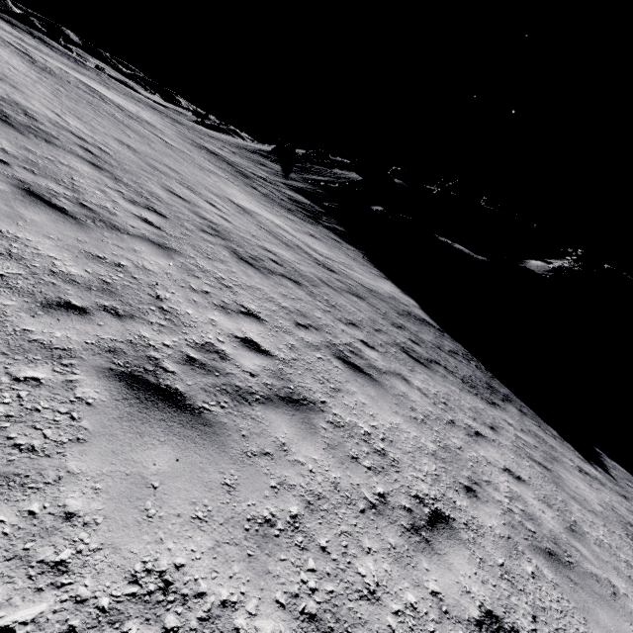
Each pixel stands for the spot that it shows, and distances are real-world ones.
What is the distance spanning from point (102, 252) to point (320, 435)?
4.06m

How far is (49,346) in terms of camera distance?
2787 millimetres

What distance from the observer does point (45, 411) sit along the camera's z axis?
7.55 ft

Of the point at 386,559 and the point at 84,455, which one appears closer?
the point at 84,455

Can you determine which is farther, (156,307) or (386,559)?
(156,307)

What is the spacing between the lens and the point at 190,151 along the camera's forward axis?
21.6 metres

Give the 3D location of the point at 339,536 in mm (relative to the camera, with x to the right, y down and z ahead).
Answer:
(209, 1979, 2846)

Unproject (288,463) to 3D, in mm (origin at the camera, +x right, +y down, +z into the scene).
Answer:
(-288, 1502, 3236)

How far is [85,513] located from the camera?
1938 mm

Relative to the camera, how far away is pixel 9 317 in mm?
2797

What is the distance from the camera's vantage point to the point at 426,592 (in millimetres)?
2865

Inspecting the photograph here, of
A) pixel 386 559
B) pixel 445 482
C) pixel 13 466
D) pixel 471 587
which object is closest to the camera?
pixel 13 466

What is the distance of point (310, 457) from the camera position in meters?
3.49

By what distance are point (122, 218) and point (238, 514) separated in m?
5.97

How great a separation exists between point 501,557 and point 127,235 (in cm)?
737

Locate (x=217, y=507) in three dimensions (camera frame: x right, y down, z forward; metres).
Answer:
(-0.76, 1.47, 2.43)

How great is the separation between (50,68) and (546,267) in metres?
38.7

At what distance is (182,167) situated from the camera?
1513cm

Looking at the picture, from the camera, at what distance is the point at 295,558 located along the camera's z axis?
245cm

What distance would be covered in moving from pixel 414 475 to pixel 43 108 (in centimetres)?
1357

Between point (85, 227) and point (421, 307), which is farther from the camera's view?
point (421, 307)

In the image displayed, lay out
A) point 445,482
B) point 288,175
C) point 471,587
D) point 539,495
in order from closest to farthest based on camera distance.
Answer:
1. point 471,587
2. point 445,482
3. point 539,495
4. point 288,175

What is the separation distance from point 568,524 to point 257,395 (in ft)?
21.2
